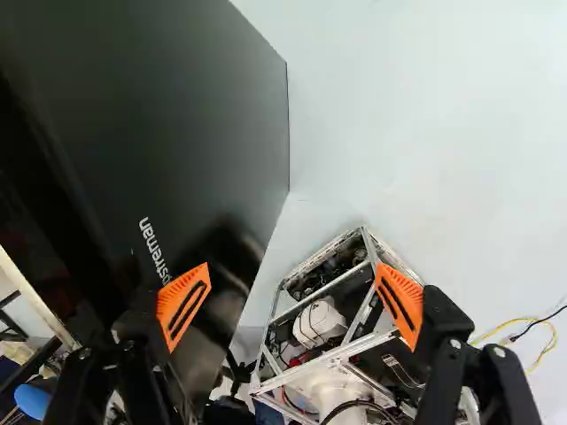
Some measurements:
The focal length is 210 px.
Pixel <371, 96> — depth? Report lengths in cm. 72 centimeters
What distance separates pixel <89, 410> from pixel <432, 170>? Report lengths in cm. 100 centimeters
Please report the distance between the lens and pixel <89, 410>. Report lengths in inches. 3 inches
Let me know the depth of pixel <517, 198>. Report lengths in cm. 82 centimeters
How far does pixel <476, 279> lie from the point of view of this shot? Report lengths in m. 1.00 meters
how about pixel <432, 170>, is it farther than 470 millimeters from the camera Yes
